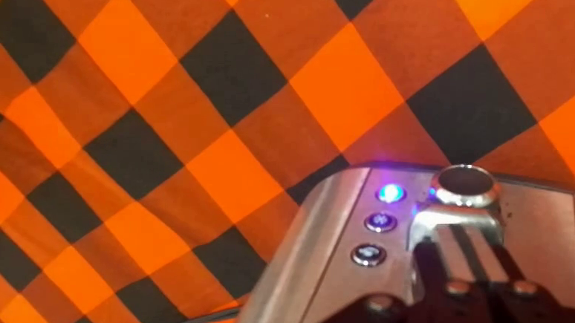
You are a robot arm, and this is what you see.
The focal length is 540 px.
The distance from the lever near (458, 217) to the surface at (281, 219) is 13 cm.
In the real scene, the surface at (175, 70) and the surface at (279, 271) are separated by 12 cm, point to point.
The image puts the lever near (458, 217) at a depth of 17 cm.
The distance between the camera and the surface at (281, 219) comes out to 29 cm.
